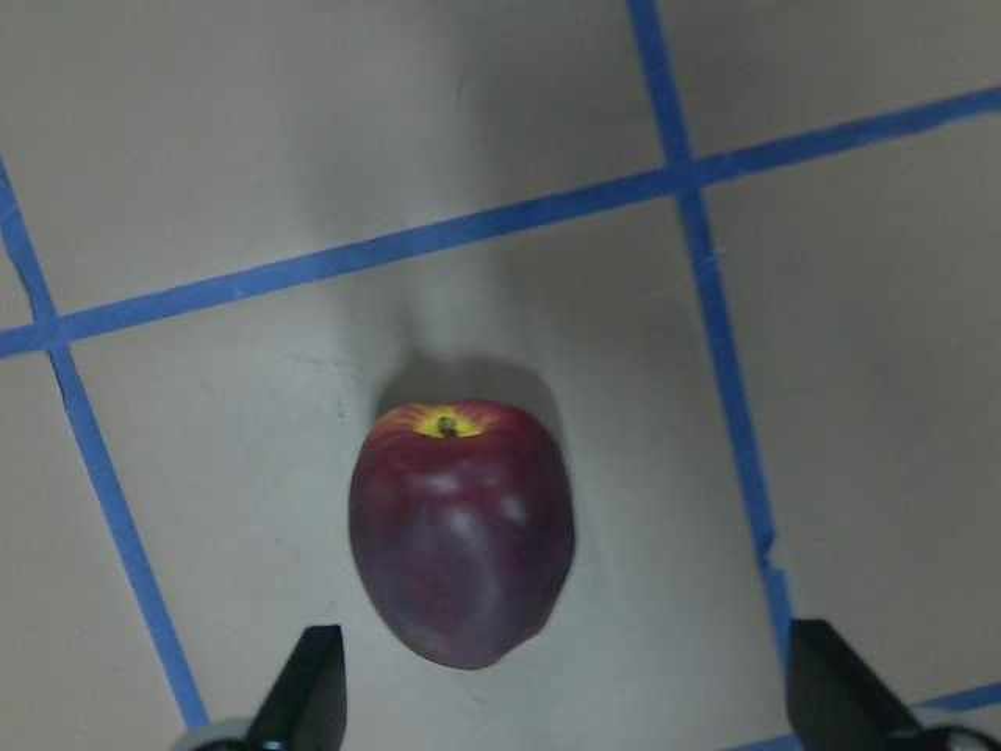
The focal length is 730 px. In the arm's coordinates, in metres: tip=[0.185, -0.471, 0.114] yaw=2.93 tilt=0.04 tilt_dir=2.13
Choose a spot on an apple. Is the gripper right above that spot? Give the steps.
Apple: at (462, 534)
Where the gripper would land: (538, 526)
Gap right in the picture ≈ -0.024 m
Gap up in the picture ≈ -0.001 m
Picture right, in the arm's axes = (cos(yaw), sin(yaw)) = (cos(2.93), sin(2.93)) = (-0.978, 0.210)
Picture up, in the arm's axes = (-sin(yaw), cos(yaw)) = (-0.210, -0.978)
Move = gap right · picture right + gap up · picture up = -0.024 · (-0.978, 0.210) + (-0.001) · (-0.210, -0.978) = (0.024, -0.004) m
New position = tip + move = (0.185, -0.471) + (0.024, -0.004) = (0.209, -0.475) m
Distance to move = √(0.024² + (-0.004)²) = 0.024 m
Lined up (within 0.02 m)? 0.024 ≥ 0.02, so no
